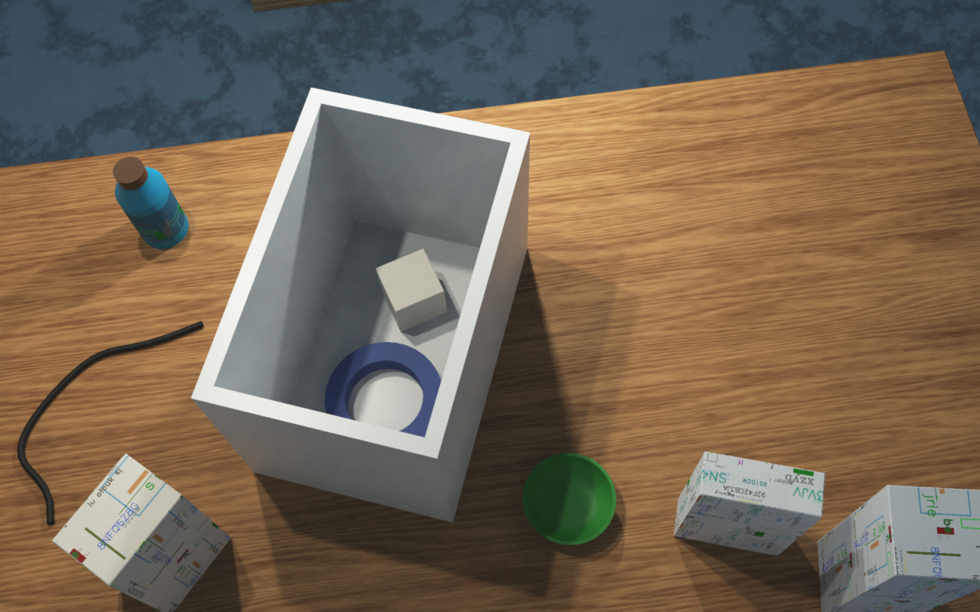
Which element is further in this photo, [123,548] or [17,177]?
[17,177]

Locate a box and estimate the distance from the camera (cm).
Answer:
(142,537), 85.6 cm

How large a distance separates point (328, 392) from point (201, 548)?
0.186m

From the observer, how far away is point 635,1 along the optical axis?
7.342 ft

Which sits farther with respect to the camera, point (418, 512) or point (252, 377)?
point (418, 512)

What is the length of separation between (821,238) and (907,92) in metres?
0.217

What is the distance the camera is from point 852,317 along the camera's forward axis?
1098 millimetres

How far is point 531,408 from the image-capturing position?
3.497 feet

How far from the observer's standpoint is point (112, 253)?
1.146 metres

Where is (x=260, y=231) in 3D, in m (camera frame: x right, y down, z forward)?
(-0.192, -0.062, 0.903)

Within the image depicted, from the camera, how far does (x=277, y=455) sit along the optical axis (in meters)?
0.952

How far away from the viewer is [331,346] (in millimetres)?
1094

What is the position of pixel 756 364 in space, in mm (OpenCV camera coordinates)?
(266, 59, 1079)

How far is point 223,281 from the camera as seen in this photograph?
3.705ft

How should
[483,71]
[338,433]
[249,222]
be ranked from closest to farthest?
1. [338,433]
2. [249,222]
3. [483,71]

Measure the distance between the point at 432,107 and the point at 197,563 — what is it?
4.364 ft

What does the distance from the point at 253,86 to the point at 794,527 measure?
5.236 ft

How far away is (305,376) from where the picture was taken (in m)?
1.081
